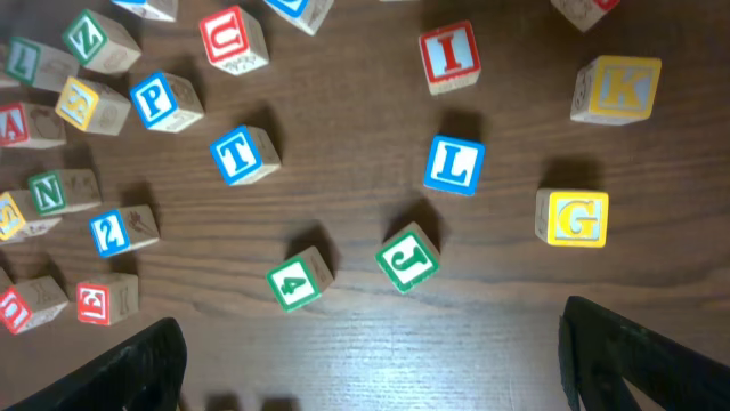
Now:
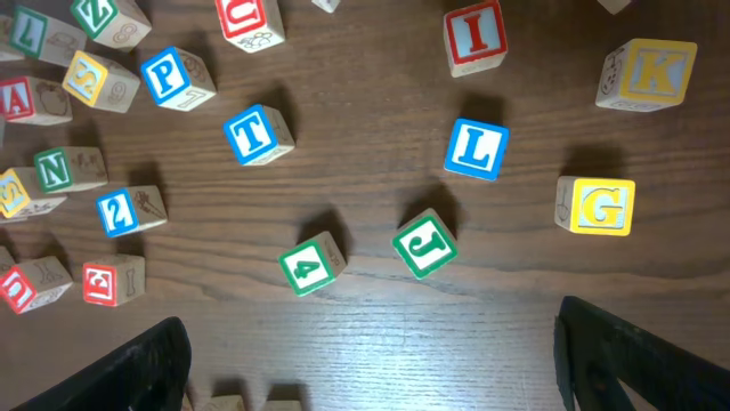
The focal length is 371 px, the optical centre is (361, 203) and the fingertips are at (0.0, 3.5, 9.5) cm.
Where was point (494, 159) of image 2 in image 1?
[471, 174]
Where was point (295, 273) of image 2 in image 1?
[283, 289]
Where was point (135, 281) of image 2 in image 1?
[128, 299]
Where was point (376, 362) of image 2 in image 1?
[366, 375]
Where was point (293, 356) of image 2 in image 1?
[284, 371]
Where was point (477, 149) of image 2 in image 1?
[454, 165]
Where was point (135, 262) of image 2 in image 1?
[128, 280]
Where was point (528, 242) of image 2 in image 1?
[510, 254]
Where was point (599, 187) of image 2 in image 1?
[574, 200]
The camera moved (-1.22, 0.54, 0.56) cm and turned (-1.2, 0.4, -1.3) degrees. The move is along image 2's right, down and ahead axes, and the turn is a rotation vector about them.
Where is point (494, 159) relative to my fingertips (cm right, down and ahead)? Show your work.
Same point in image 1: (471, 174)
Lens distortion: small
Corrected for the turn = (471, 174) rotated by (1.2, -0.4, 1.3) degrees = (469, 169)
Shift in x = 469 - 494 = -25 px
Pixels from centre = 469 - 361 = 108 px
Depth = (focal length * move right - pixels from centre * move ahead) / shift = (371 * (-1.22) - 108 * 0.56) / (-25) = (-452.62 - 60.48) / (-25) = -513.1 / (-25) = 20.5 cm
Right of the camera = (x - centre x) * depth / focal length = (494 - 361) * 20.5 / 371 = 7.3 cm
Down from the camera = (y - centre y) * depth / focal length = (159 - 203) * 20.5 / 371 = -2.4 cm
From the fingertips = (right, down, depth) - fingertips = (7.3, -2.4, 20.5) - (0.0, 3.5, 9.5) = (7.3, -5.9, 11.0) cm
Is that point where the fingertips would close? no
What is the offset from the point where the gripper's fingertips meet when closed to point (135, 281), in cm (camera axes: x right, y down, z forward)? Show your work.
Same point in image 1: (128, 299)
Lens distortion: small
Corrected for the turn = (128, 299) rotated by (1.2, -0.4, 1.3) degrees = (124, 286)
Shift in x = 124 - 135 = -11 px
Pixels from centre = 124 - 361 = -237 px
Depth = (focal length * move right - pixels from centre * move ahead) / shift = (371 * (-1.22) - (-237) * 0.56) / (-11) = (-452.62 - (-132.72)) / (-11) = -319.9 / (-11) = 29.1 cm
Right of the camera ≈ -17.9 cm
Down from the camera ≈ 6.1 cm
From the fingertips = (right, down, depth) - fingertips = (-17.9, 6.1, 29.1) - (0.0, 3.5, 9.5) = (-17.9, 2.6, 19.6) cm
Is that point where the fingertips would close? no
